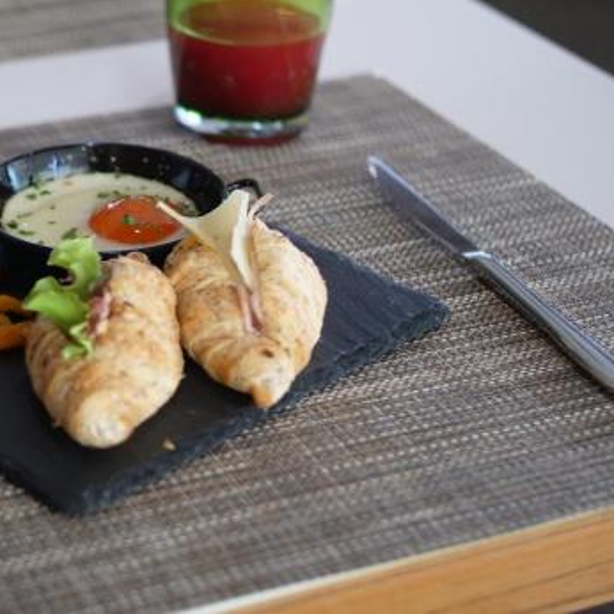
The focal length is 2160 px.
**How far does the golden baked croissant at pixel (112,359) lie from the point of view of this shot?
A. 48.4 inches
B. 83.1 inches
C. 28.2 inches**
C

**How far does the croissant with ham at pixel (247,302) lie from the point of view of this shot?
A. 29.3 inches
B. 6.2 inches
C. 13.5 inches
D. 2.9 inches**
A

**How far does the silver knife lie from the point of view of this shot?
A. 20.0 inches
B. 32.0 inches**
B

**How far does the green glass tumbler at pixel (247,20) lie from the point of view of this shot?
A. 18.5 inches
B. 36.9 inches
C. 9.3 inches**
B

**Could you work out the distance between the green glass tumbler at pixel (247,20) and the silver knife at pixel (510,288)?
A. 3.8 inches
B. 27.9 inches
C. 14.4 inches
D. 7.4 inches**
D

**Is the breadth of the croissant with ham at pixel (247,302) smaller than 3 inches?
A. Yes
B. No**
A

